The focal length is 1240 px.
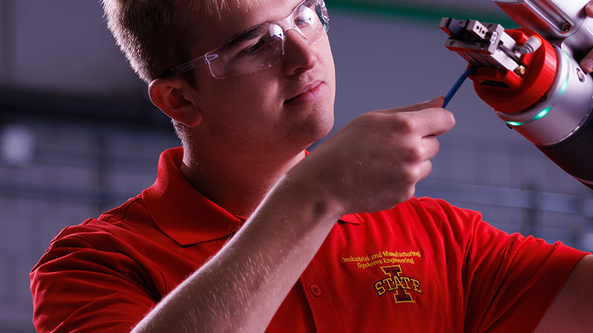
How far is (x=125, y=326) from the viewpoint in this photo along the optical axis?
3.80ft

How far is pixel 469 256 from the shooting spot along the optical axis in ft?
4.66

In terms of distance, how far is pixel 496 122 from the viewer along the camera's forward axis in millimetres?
6617

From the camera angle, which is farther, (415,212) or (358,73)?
(358,73)

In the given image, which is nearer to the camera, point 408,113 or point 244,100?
point 408,113

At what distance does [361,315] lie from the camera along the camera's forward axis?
4.17 feet

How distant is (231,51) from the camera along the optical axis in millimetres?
1355

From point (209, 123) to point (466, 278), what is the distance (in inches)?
13.3

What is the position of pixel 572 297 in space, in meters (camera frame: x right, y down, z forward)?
(0.29, 0.14, 1.34)

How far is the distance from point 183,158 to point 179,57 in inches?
5.8

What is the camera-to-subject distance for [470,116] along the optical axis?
644cm

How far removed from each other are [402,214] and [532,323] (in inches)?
7.5

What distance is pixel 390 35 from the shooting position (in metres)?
6.29

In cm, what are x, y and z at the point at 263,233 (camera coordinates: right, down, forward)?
(-3, 6, 105)

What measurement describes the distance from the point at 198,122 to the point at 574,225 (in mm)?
5398

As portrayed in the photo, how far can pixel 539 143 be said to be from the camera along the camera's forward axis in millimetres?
1104

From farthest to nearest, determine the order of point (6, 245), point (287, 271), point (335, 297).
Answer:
point (6, 245)
point (335, 297)
point (287, 271)

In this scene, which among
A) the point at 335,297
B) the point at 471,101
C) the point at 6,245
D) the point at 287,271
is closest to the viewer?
the point at 287,271

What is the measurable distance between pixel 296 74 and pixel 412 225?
0.73 feet

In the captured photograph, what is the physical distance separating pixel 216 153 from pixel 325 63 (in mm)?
167

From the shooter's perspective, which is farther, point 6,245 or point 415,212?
point 6,245

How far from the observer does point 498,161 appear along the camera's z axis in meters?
6.49

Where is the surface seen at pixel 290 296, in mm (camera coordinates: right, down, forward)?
(-6, 133, 1265)
